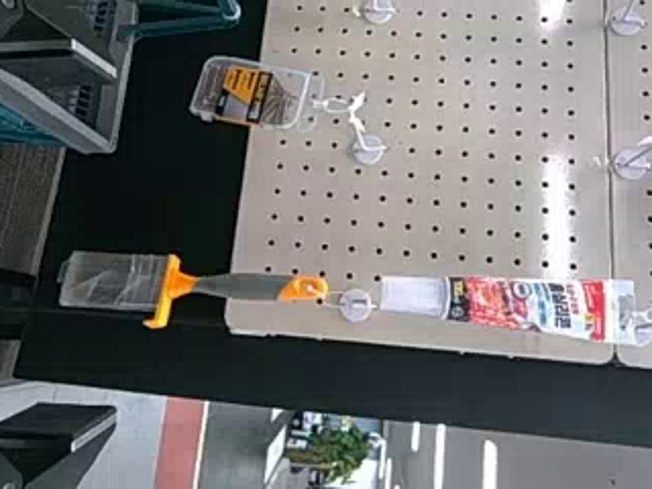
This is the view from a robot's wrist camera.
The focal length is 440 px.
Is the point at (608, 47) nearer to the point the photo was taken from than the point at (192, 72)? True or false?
true
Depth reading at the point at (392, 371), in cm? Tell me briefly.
Depth: 49.1 cm.
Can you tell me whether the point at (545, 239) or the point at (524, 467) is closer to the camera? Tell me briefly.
The point at (545, 239) is closer to the camera.
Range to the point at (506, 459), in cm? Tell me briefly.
282.6 cm from the camera.
